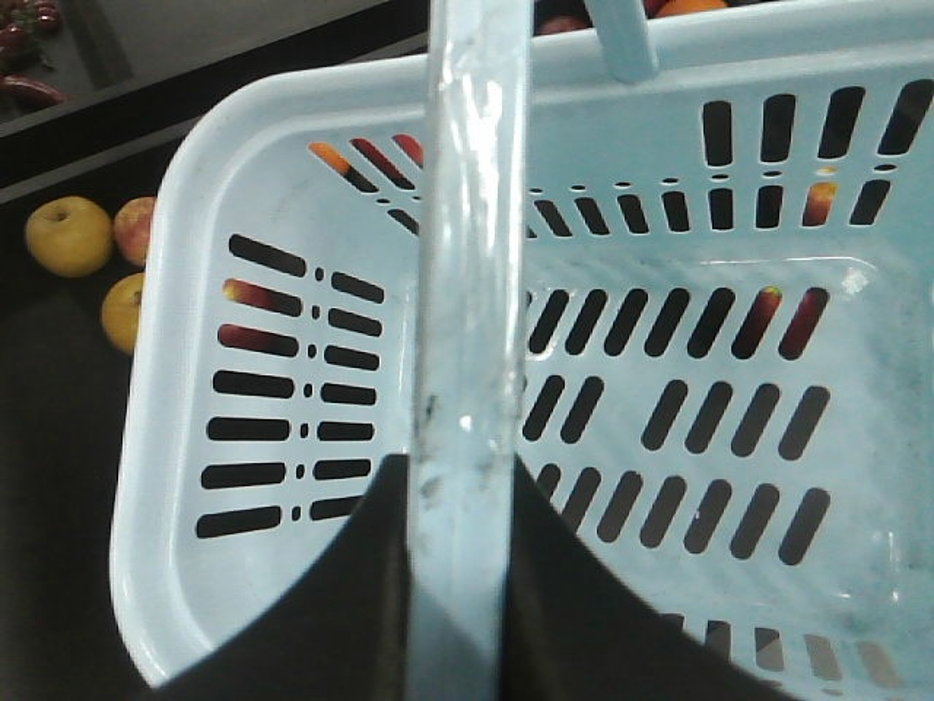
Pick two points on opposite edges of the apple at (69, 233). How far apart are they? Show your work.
Physical size ≈ 7.9 cm
Endpoints: (69, 196), (69, 276)
Size in pixels = 276 - 196 = 80 px
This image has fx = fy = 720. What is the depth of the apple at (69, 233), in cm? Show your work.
Distance = focal length * physical size / size in pixels = 720 * 7.9 / 80 = 71.1 cm
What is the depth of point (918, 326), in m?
0.284
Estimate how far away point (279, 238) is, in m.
0.279
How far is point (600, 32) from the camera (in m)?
0.188
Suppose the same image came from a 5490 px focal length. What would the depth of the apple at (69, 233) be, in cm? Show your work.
Distance = focal length * physical size / size in pixels = 5490 * 7.9 / 80 = 542.1 cm
